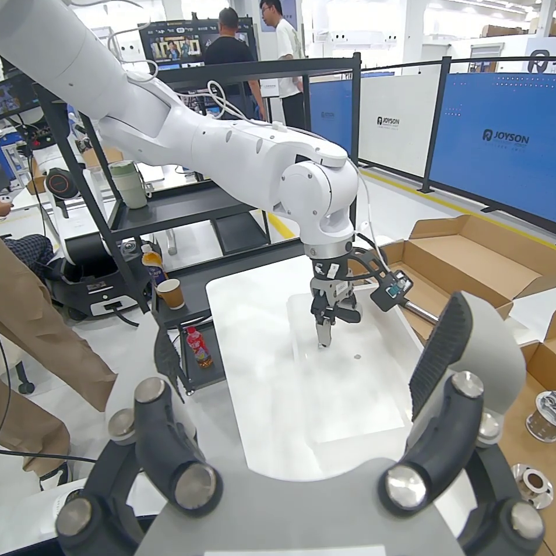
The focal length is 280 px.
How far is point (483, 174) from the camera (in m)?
2.330
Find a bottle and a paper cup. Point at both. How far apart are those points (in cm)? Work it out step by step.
Bottle: at (197, 346), depth: about 118.0 cm
Paper cup: at (173, 294), depth: about 108.3 cm
Offset across the image: about 23.1 cm
Depth offset = 118.0 - 108.3 = 9.7 cm
Distance = sqrt(offset across the image^2 + depth offset^2) = sqrt(23.1^2 + 9.7^2) = 25.1 cm
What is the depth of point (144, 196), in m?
1.009
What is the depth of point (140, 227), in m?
0.842
